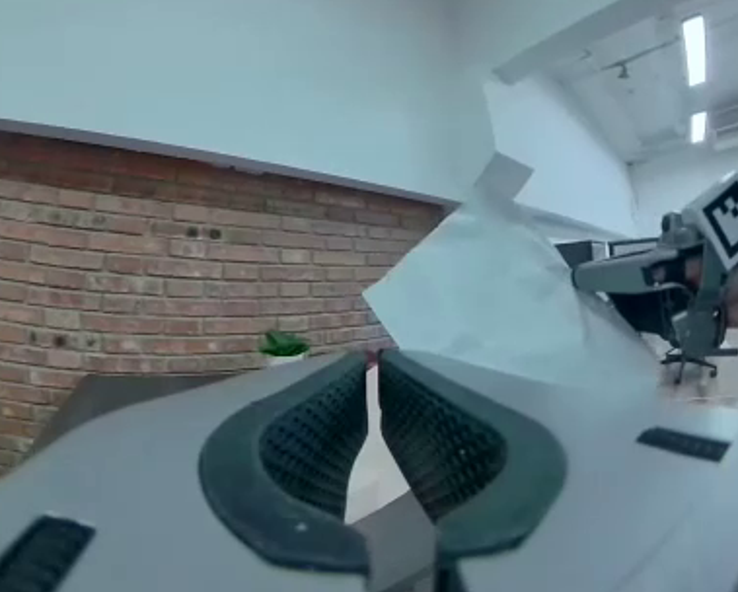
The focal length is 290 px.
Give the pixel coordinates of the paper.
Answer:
(503, 298)

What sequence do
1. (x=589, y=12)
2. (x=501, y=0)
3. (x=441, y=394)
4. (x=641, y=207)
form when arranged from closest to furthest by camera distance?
(x=441, y=394), (x=589, y=12), (x=501, y=0), (x=641, y=207)

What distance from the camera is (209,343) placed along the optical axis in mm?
906

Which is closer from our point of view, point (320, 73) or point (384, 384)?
point (384, 384)

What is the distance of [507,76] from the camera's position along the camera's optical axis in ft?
4.06

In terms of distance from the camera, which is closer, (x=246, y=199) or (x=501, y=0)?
(x=246, y=199)

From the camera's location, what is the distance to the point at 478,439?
74 millimetres

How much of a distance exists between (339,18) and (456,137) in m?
0.81

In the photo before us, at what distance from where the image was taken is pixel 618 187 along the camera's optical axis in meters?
3.72

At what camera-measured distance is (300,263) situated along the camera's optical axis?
1.06m

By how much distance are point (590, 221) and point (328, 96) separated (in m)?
3.00

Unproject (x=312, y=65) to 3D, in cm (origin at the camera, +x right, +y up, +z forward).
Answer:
(-22.5, 84.8, 86.4)

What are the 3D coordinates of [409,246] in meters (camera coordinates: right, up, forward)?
(0.192, 0.229, 1.355)

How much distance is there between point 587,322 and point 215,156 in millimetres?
956

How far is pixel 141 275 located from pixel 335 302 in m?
0.68

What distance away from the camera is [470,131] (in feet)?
4.04

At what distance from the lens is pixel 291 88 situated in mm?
833

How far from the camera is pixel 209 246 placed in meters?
0.88
